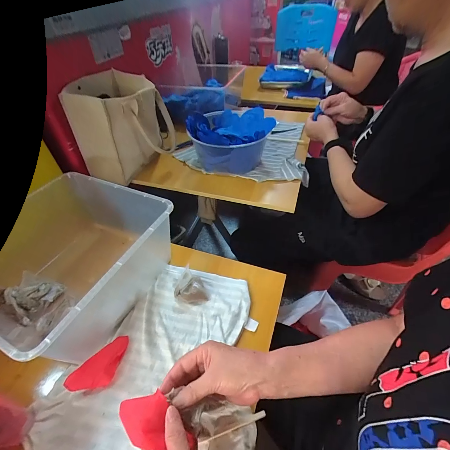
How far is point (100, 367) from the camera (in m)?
0.370
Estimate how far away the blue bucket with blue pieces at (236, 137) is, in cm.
69.6
